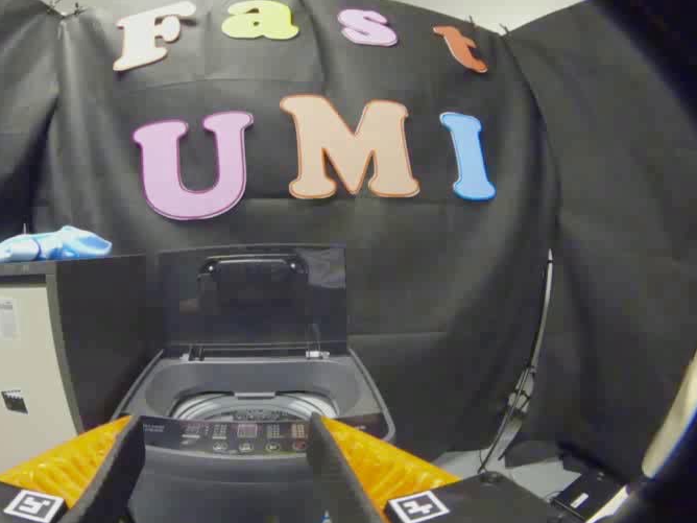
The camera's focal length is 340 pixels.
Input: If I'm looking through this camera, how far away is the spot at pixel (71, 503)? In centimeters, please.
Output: 4.5 centimeters.
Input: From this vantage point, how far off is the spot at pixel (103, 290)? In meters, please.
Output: 0.369 meters.
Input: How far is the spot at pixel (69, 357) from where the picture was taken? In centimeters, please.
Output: 26.7 centimeters.
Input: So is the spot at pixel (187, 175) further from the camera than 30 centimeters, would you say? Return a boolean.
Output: True
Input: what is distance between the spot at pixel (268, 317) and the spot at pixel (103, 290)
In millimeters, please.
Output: 294 millimeters.
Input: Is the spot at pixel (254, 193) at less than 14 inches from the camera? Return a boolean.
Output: False
